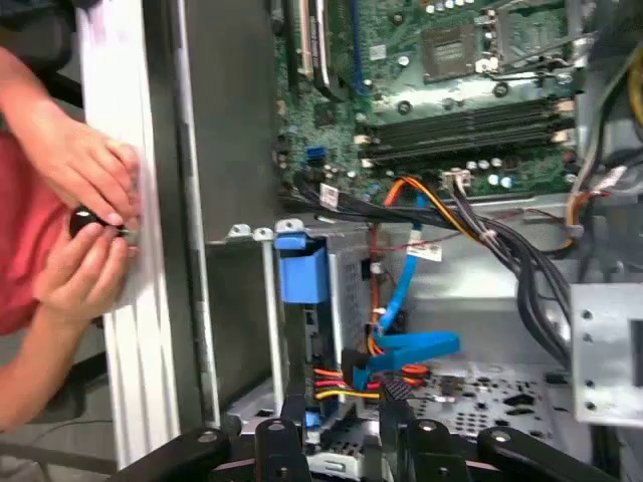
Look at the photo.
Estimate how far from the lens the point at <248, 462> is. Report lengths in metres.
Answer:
0.101
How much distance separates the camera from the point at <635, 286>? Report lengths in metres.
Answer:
0.169
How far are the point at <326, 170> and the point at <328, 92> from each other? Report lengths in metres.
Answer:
0.067
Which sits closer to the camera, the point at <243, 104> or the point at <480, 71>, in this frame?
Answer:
point at <480, 71>
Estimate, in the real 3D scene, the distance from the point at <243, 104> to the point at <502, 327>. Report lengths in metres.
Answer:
0.298
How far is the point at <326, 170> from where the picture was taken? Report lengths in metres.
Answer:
0.359
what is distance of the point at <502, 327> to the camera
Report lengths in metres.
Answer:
0.333
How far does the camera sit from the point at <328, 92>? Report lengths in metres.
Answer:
0.321
